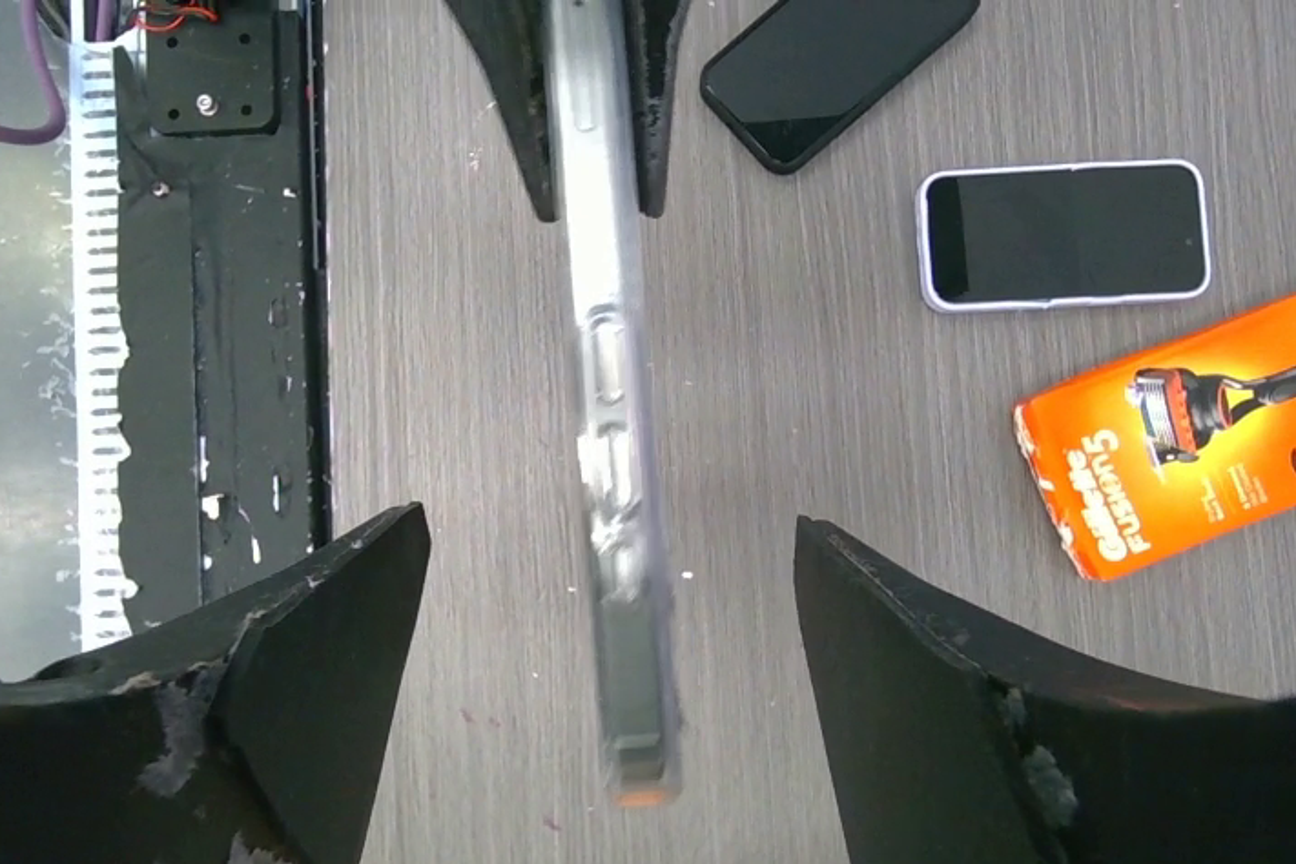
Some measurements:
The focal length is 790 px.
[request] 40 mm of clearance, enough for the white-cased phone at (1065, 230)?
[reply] no
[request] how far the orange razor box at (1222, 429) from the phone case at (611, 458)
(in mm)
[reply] around 424 mm
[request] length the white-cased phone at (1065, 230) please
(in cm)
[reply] around 15.6 cm
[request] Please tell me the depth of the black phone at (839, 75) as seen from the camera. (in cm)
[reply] around 42.3 cm
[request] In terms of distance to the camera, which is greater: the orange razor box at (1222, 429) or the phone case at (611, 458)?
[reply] the orange razor box
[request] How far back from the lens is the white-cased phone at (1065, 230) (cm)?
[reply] around 41.8 cm
